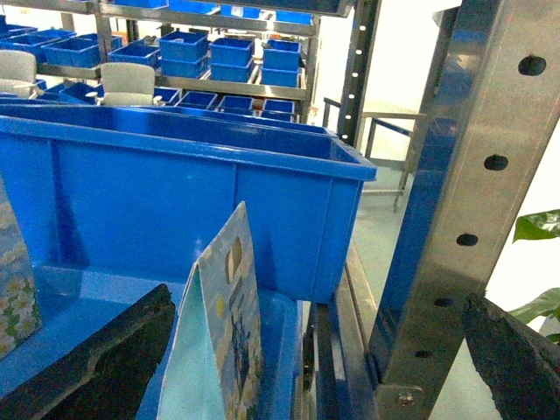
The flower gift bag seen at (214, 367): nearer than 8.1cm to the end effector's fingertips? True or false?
False.
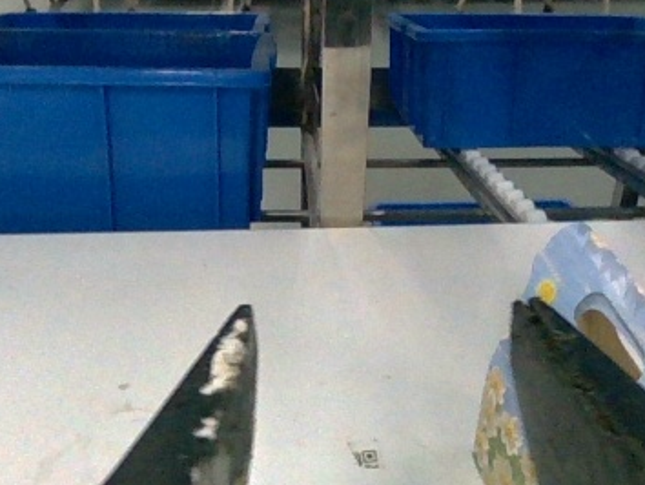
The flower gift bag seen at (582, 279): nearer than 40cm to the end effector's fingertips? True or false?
True.
